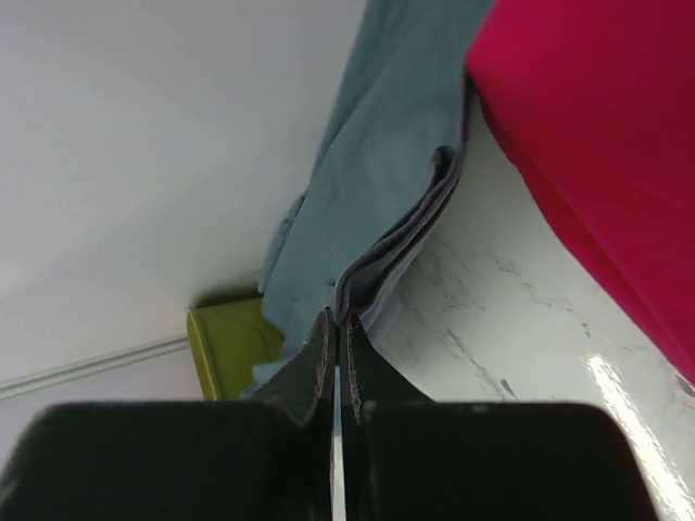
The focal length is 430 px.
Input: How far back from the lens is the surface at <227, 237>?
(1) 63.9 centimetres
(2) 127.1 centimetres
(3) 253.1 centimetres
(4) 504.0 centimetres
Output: (1)
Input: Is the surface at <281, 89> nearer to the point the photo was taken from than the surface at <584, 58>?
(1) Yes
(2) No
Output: (2)
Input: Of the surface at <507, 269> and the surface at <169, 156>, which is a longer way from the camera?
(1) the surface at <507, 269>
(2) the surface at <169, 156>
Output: (2)
